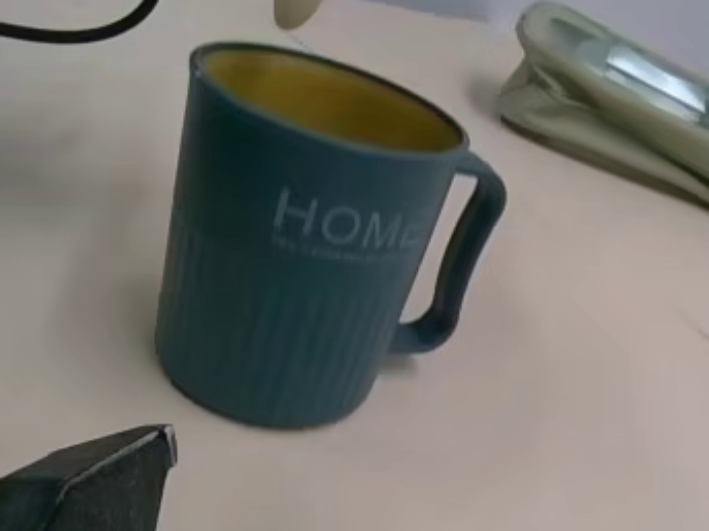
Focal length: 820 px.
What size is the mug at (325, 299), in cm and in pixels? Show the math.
Real size ≈ 11.4 cm
Edges: (309, 427), (356, 68)
Size in pixels = √((356 − 309)² + (427 − 68)²) = 362 px
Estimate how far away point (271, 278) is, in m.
0.22
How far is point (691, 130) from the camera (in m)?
0.61
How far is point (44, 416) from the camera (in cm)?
22.5
